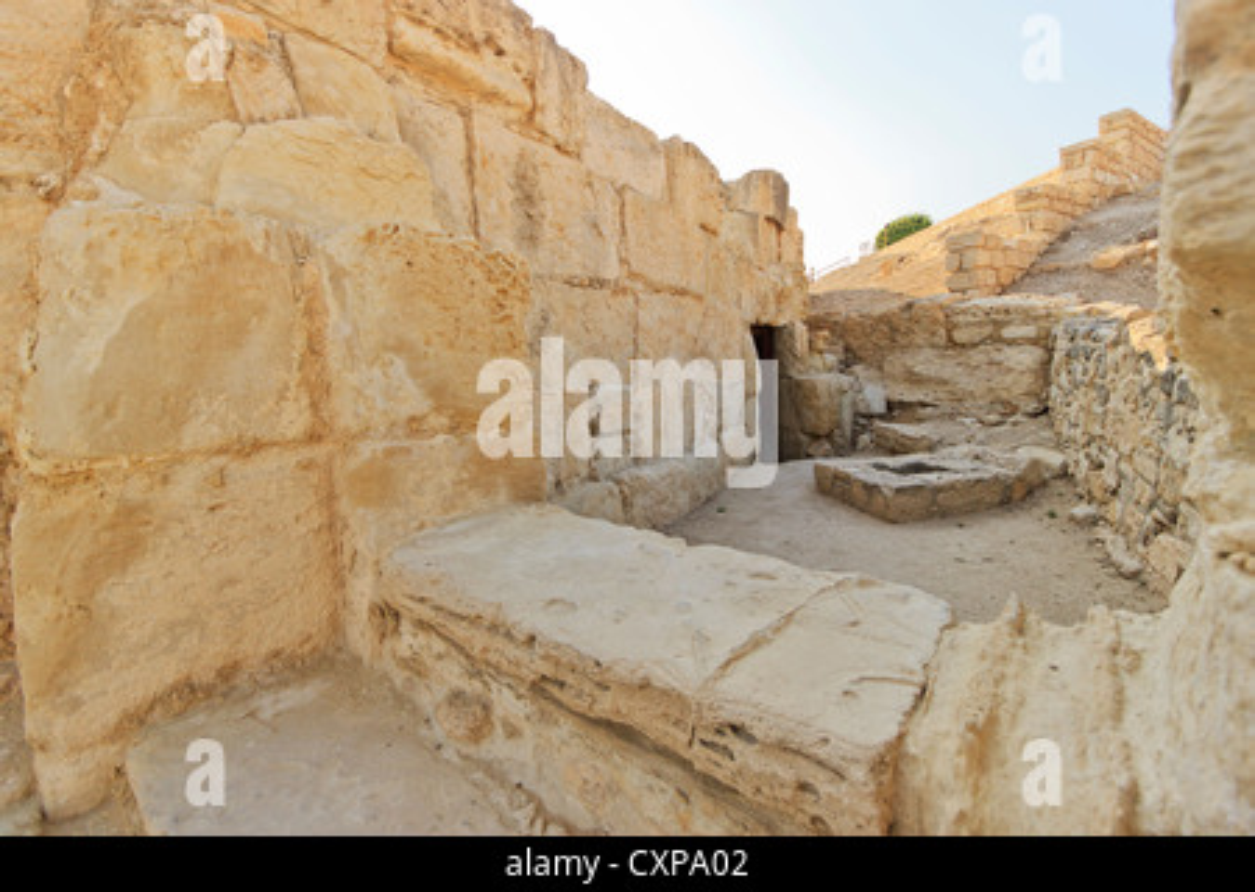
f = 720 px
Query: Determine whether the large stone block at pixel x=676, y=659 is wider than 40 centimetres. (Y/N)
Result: Y
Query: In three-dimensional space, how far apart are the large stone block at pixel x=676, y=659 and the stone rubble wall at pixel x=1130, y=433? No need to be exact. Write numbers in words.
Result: three hundred forty-five centimetres
